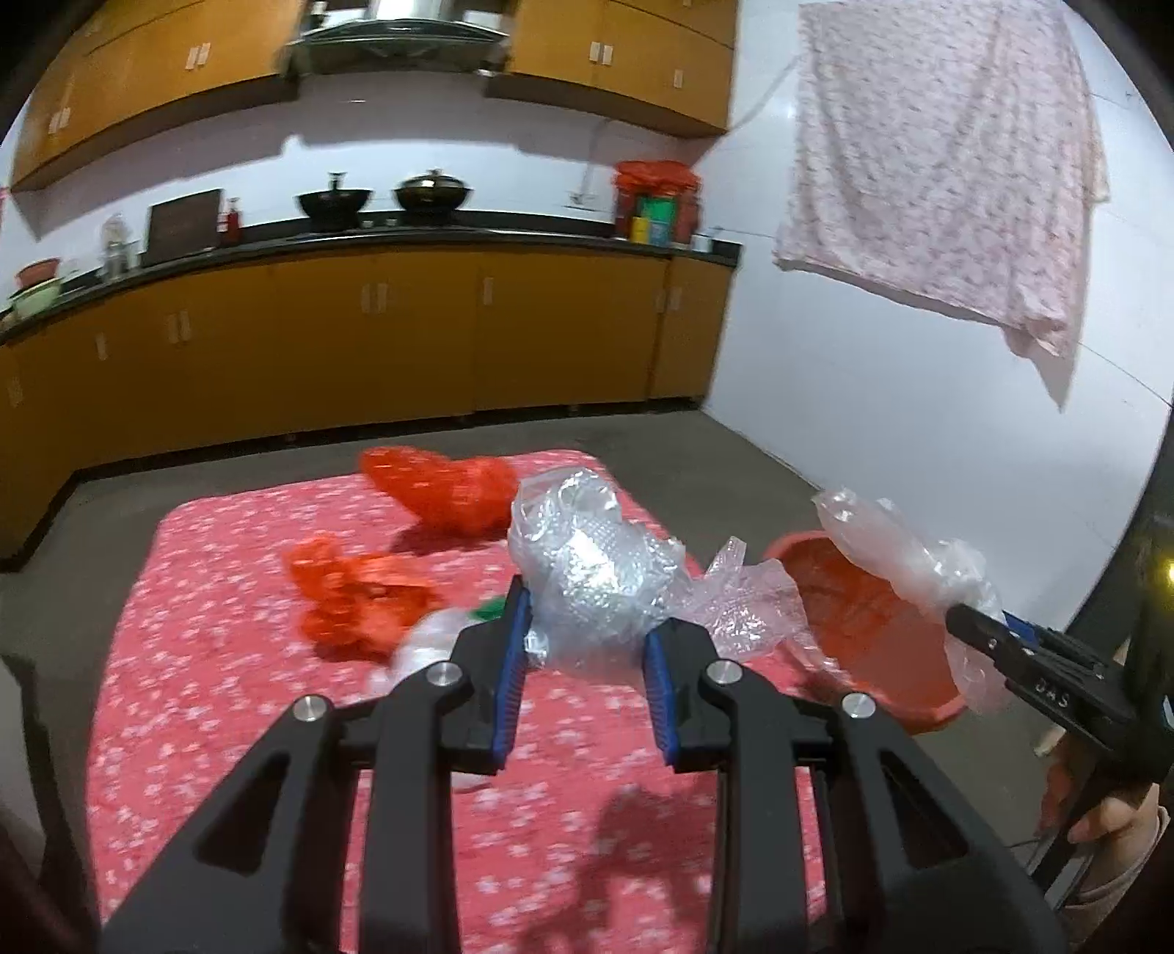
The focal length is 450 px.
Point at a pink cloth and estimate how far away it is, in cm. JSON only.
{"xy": [585, 846], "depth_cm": 18.7}
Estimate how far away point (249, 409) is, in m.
1.298
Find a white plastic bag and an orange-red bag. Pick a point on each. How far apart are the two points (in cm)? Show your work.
White plastic bag: pixel (939, 574), depth ≈ 18.5 cm
Orange-red bag: pixel (462, 498), depth ≈ 38.2 cm
Offset in the image plane ≈ 30.1 cm
Depth offset = 38.2 − 18.5 = 19.7 cm
Straight-line distance = √(offset in the image plane² + depth offset²) = √(30.1² + 19.7²) = 36.0 cm
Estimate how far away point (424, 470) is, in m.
0.362
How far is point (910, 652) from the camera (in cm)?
41.4
